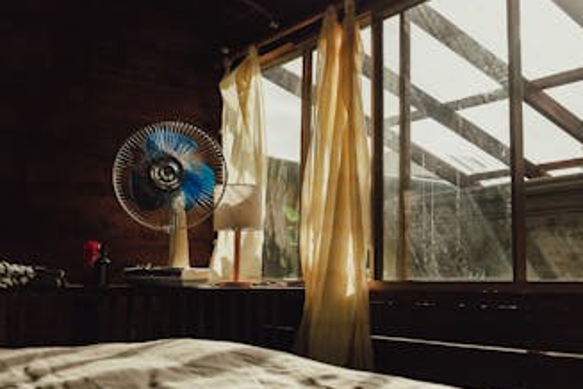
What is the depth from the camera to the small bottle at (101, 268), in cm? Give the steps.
Edge pixels: (103, 244), (100, 287)
Real size parallel to the image plane: about 23.5 cm
Size in pixels = sqrt((103 - 100)^2 + (287 - 244)^2) = 43 px
Focal length: about 640 px
Depth = focal length * real size / size in pixels = 640 * 23.5 / 43 = 349.8 cm
